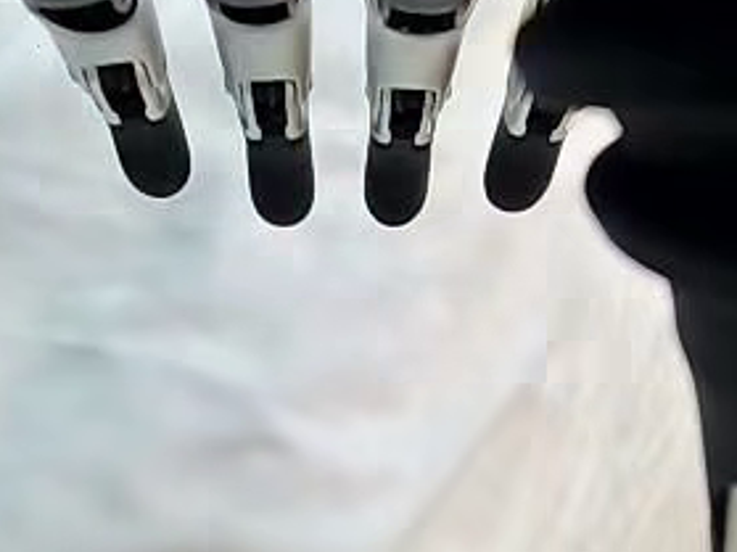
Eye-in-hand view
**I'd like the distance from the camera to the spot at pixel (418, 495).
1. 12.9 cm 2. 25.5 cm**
2

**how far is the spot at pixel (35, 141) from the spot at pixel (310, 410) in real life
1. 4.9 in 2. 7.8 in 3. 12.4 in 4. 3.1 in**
1

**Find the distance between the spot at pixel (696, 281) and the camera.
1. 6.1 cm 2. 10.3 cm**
1

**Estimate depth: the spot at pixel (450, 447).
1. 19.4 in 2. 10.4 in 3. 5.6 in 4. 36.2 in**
2

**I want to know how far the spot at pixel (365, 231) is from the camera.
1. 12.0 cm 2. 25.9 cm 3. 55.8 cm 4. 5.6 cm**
2

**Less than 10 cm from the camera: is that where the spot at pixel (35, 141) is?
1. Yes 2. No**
2

